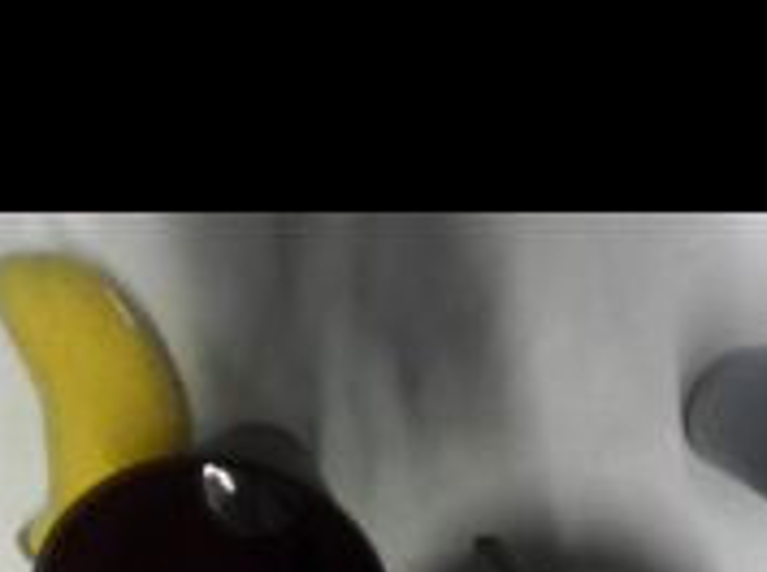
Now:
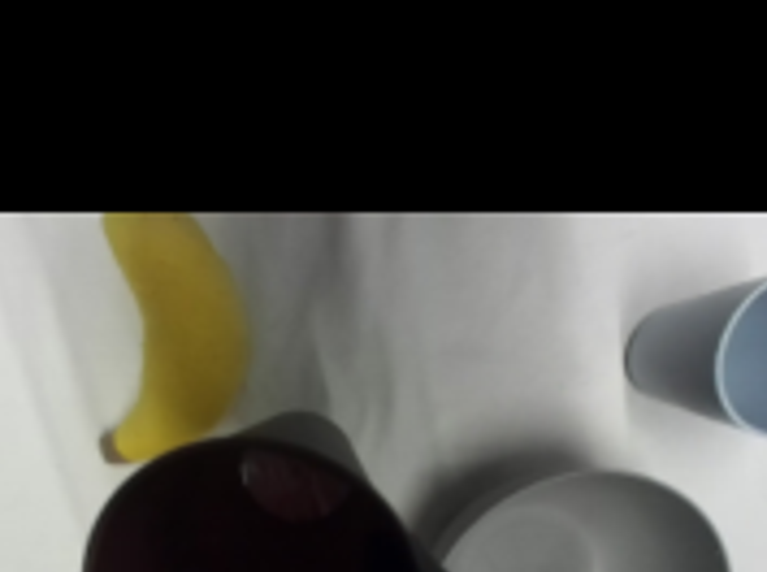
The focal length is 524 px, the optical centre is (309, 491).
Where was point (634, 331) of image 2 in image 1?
[698, 382]
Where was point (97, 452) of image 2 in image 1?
[16, 550]
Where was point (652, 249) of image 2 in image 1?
[725, 272]
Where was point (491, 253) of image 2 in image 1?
[500, 288]
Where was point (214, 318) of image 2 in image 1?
[125, 401]
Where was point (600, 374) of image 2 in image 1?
[649, 439]
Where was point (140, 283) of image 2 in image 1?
[31, 360]
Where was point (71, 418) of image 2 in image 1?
out of view
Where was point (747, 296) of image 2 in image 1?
out of view
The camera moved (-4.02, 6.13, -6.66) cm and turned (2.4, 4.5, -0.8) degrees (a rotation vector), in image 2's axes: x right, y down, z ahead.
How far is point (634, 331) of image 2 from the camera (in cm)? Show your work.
Same point in image 1: (698, 382)
Lens distortion: small
Without the rotation = (698, 382) rotated by (-2.4, -4.5, 0.8) degrees = (636, 415)
Parallax in y = 415 - 331 = 84 px
Pixels from centre = 415 - 491 = -76 px
Depth = (focal length * move down - pixels from centre * move ahead) / parallax = (524 * 6.13 - (-76) * (-6.66)) / 84 = (3212.12 - 506.16) / 84 = 2705.96 / 84 = 32.2 cm
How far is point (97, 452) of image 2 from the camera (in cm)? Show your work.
Same point in image 1: (16, 550)
Lens distortion: small
Without the rotation = (16, 550) rotated by (-2.4, -4.5, 0.8) degrees = (-44, 571)
Parallax in x = -44 - 97 = -141 px
Pixels from centre = -44 - 309 = -353 px
Depth = (focal length * move right - pixels from centre * move ahead) / parallax = (524 * (-4.02) - (-353) * (-6.66)) / (-141) = (-2106.48 - 2350.98) / (-141) = -4457.46 / (-141) = 31.6 cm
